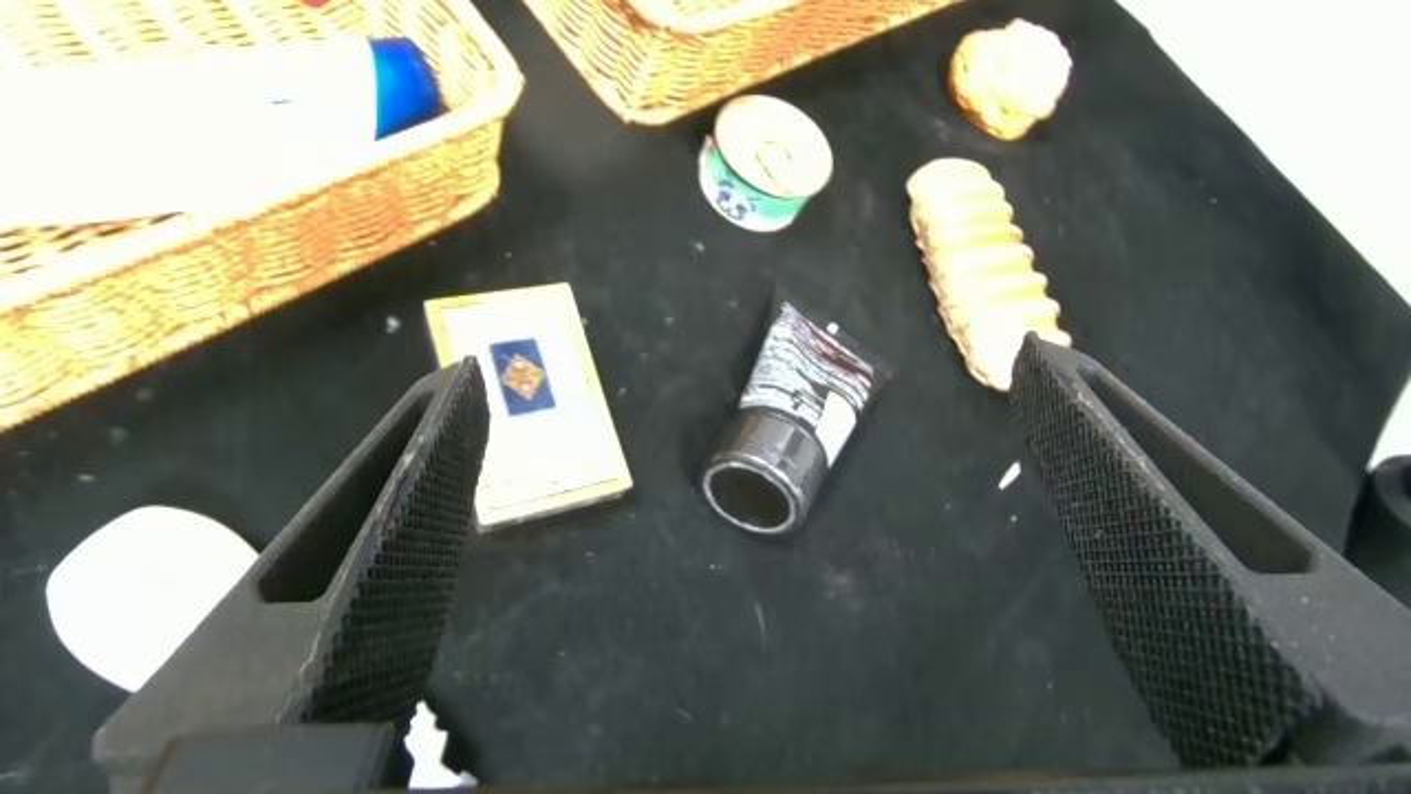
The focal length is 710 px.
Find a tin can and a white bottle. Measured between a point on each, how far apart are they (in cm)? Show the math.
Tin can: pixel (766, 155), depth ≈ 36.3 cm
White bottle: pixel (203, 131), depth ≈ 26.3 cm
Gap across the image ≈ 22.1 cm
Depth gap = 36.3 - 26.3 = 10.0 cm
Distance = sqrt(gap across the image^2 + depth gap^2) = sqrt(22.1^2 + 10.0^2) = 24.3 cm
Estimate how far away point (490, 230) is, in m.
0.329
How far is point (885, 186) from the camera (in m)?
0.433
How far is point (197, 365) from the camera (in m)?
0.268
